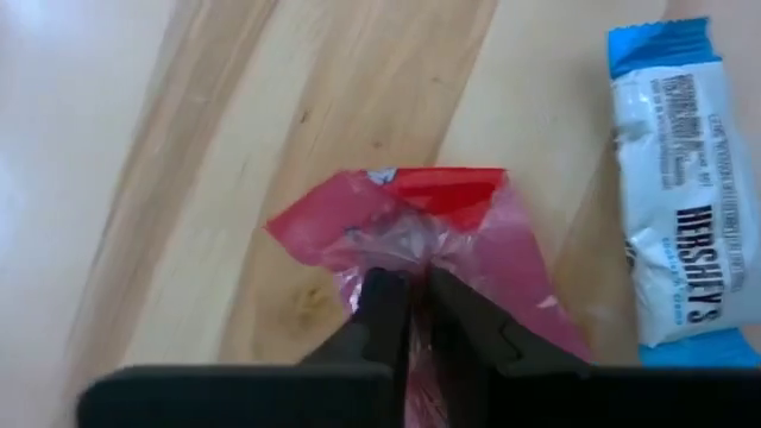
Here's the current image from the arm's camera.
State which side of the image the blue-and-white bar near (678,214) should be moved toward to align with the gripper. -> Left.
Imagine someone sliding the red packet near (415,226) over to the blue-and-white bar near (678,214). Right or left, in the image? -> Right.
